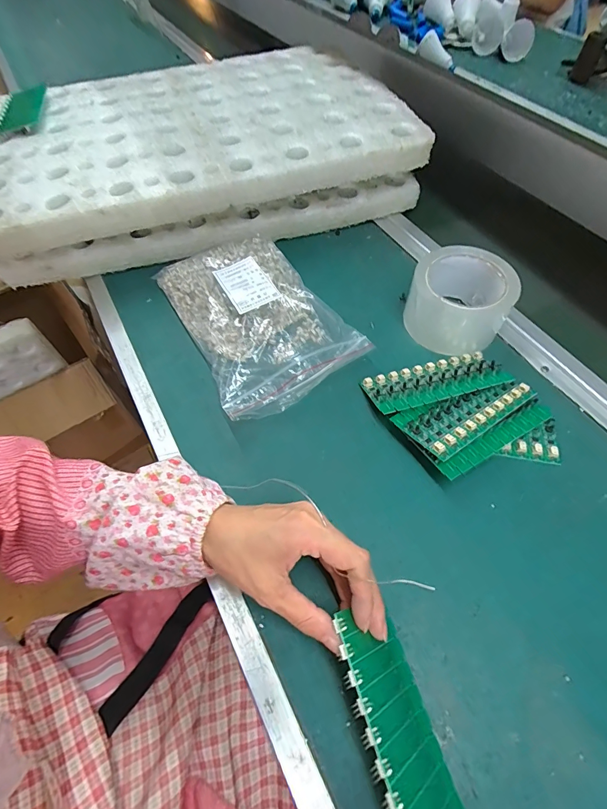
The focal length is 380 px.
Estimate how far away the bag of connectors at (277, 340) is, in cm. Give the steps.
Edges: (216, 247), (297, 403)
Real size ≈ 19.4 cm
Size in the image = √((297 − 216)² + (403 − 247)²) = 176 px
Depth = focal length × real size ÷ size in the image = 380 × 19.4 ÷ 176 = 41.9 cm
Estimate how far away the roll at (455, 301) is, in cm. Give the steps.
Edges: (405, 299), (518, 299)
Real size ≈ 12.3 cm
Size in the image = 518 − 405 = 113 px
Depth = focal length × real size ÷ size in the image = 380 × 12.3 ÷ 113 = 41.4 cm
